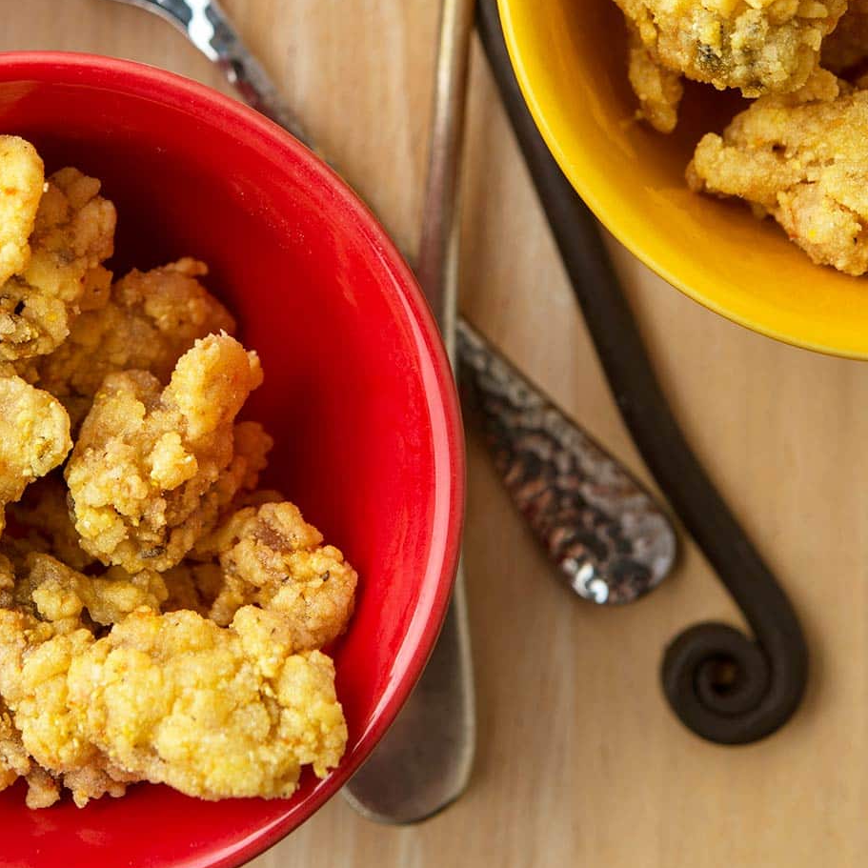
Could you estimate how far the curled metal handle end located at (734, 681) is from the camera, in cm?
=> It's 28.2cm away.
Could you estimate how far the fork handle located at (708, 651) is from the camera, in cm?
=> It's 28.0cm away.
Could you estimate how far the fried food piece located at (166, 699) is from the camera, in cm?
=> It's 22.5cm away.
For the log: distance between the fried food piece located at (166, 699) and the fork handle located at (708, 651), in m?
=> roughly 0.084m
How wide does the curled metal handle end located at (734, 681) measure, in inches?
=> I'd say 0.7in.
